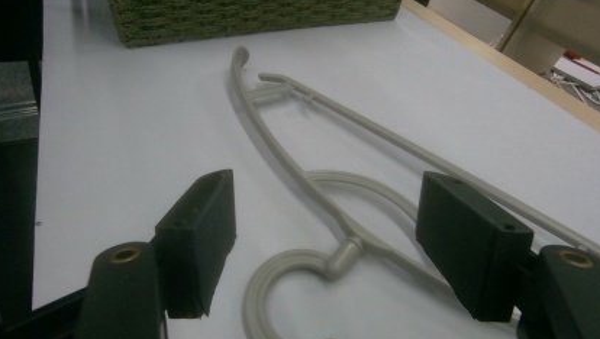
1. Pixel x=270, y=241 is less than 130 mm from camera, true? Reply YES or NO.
NO
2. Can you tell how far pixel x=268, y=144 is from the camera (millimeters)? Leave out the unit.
261
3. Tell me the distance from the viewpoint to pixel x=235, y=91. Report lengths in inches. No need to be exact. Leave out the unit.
12
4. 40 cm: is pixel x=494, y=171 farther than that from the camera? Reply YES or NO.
NO
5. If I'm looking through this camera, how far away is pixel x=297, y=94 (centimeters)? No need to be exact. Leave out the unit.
32
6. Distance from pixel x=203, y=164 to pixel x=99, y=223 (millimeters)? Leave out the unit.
79
